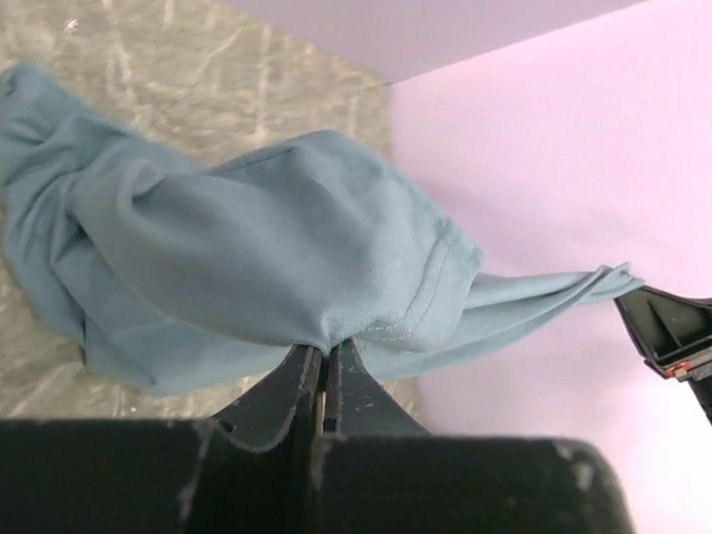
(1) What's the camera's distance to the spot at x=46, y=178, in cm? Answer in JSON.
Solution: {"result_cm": 40.1}
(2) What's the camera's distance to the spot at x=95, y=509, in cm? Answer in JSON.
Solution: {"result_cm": 3.0}
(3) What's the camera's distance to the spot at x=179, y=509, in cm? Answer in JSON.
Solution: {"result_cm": 3.2}
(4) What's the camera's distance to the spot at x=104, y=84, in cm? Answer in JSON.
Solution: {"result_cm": 46.3}
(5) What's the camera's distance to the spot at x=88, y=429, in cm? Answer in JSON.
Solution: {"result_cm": 3.4}
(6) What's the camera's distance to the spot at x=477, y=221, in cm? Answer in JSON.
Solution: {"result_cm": 90.3}
